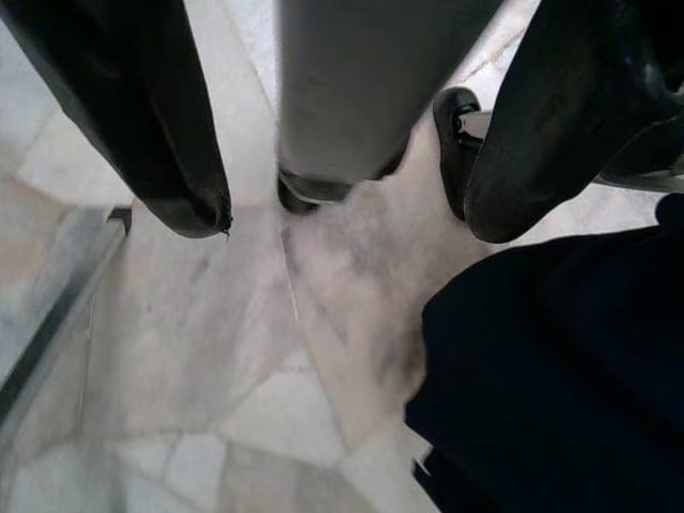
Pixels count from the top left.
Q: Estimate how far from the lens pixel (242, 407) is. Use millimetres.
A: 605 mm
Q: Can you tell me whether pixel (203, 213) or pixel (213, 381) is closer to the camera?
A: pixel (203, 213)
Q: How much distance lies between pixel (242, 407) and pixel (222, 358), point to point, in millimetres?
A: 76 mm
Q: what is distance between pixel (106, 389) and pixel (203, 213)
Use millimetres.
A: 610 mm
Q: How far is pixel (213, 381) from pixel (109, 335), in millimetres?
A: 153 mm
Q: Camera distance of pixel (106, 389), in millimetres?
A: 585 mm
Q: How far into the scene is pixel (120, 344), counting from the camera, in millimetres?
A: 583 mm
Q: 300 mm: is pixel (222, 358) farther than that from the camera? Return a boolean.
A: true
